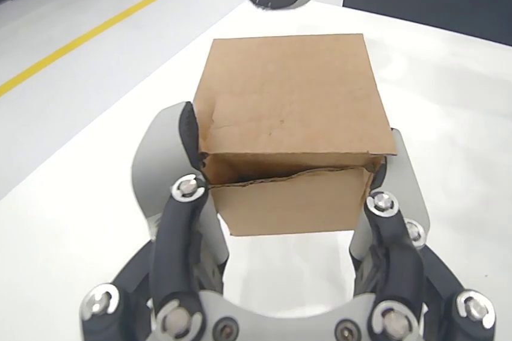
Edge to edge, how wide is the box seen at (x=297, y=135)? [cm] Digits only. 7.2
